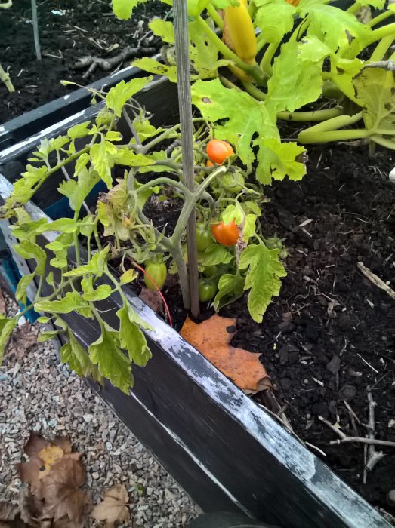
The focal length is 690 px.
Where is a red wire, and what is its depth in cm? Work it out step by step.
Location: (157, 290)
Endpoints: (134, 262), (172, 326)
Span in the image = √((172 − 134)² + (326 − 262)²) = 74 px
Real span ≈ 10.1 cm
Depth = focal length × real span / span in the image = 690 × 10.1 / 74 = 94.2 cm
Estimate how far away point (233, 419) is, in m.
0.793
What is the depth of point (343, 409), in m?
0.931
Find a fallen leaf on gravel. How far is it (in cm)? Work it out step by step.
Location: (56, 481)
Endpoints: (37, 433), (72, 527)
Span in the image = √((72 − 37)² + (527 − 433)²) = 100 px
Real span ≈ 16.3 cm
Depth = focal length × real span / span in the image = 690 × 16.3 / 100 = 112.5 cm
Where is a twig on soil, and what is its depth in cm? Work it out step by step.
Location: (371, 436)
Endpoints: (365, 483), (369, 387)
Span in the image = √((369 − 365)² + (483 − 387)²) = 96 px
Real span ≈ 12.5 cm
Depth = focal length × real span / span in the image = 690 × 12.5 / 96 = 89.8 cm
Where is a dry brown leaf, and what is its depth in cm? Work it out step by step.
Location: (226, 354)
Endpoints: (187, 317), (265, 388)
Span in the image = √((265 − 187)² + (388 − 317)²) = 105 px
Real span ≈ 14.8 cm
Depth = focal length × real span / span in the image = 690 × 14.8 / 105 = 97.3 cm
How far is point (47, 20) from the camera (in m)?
1.502
